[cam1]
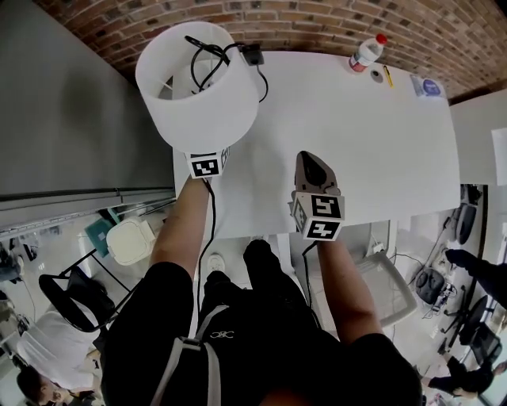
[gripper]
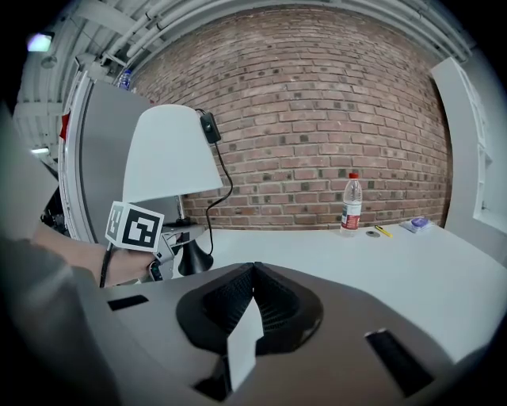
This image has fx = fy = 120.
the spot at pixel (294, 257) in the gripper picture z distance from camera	0.321 m
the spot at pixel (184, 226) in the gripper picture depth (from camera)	0.243 m
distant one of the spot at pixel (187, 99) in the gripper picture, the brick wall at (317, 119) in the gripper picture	the spot at pixel (187, 99) in the gripper picture
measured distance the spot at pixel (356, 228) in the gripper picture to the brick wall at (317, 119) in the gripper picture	0.509 m
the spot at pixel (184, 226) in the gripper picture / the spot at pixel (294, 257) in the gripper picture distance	0.305 m
